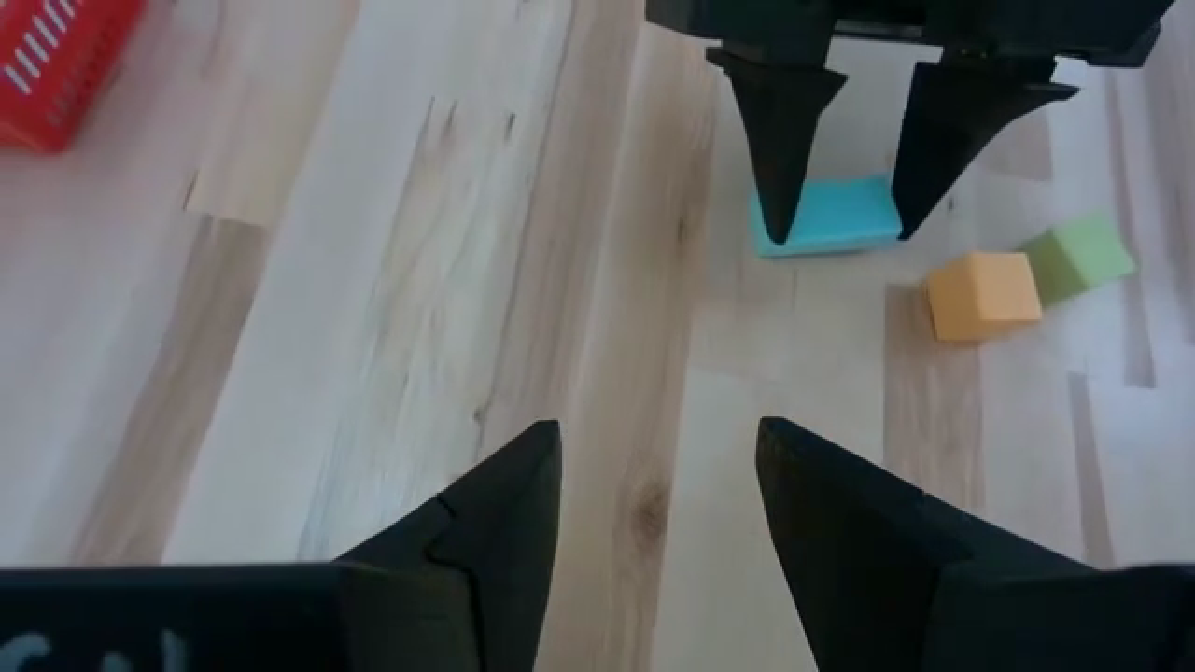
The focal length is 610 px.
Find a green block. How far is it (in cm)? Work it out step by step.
Location: (1076, 252)
Endpoints: (1064, 224), (1090, 288)
Size in the image = sqrt((1090 - 1064)**2 + (288 - 224)**2) = 69 px
True size ~ 3.0 cm
Distance from the camera = focal length * true size / size in the image = 610 * 3.0 / 69 = 26.5 cm
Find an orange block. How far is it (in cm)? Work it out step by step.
Location: (981, 290)
Endpoints: (971, 255), (992, 336)
Size in the image = sqrt((992 - 971)**2 + (336 - 255)**2) = 84 px
True size ~ 3.6 cm
Distance from the camera = focal length * true size / size in the image = 610 * 3.6 / 84 = 26.1 cm
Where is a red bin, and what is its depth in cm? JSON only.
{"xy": [64, 36], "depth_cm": 22.6}
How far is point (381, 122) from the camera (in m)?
0.267
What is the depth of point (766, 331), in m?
0.262
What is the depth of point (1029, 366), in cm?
27.3
